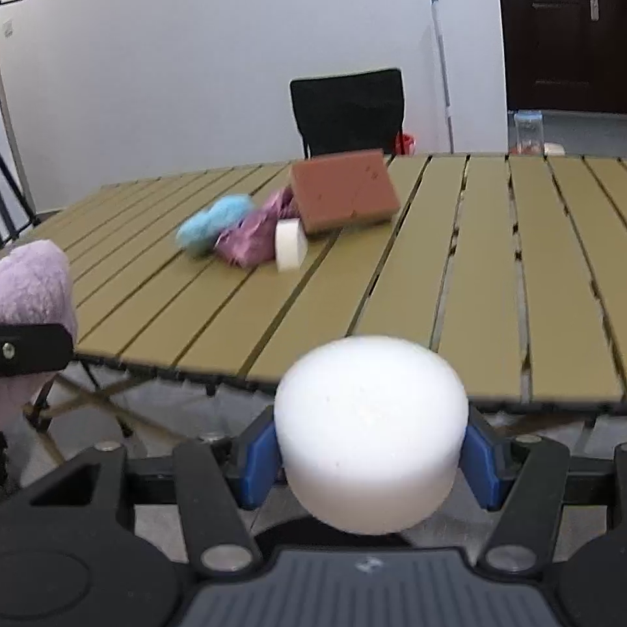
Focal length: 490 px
(1) If a tape measure were stretched from the round white foam puff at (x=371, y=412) to the fluffy blue plush toy, which way would it unroll in the image, left or right?
Solution: Left
(2) Going by the picture, should the fluffy blue plush toy be shifted left or right to make it less off-centre?
Solution: Right
(3) Is it false that the fluffy blue plush toy is closer to the camera than the round white foam puff?
Solution: Yes
